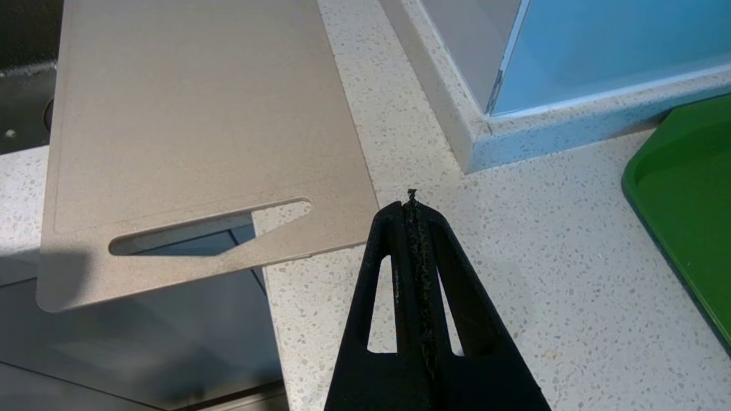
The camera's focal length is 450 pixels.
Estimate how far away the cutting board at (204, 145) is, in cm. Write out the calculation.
Physical span ≈ 26.5 cm
Endpoints: (51, 145), (359, 145)
Apparent span = 359 - 51 = 308 px
Distance from the camera = focal length * physical span / apparent span = 450 * 26.5 / 308 = 38.7 cm
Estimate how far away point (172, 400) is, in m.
0.860
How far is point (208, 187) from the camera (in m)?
0.359
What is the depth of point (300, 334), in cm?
30.3
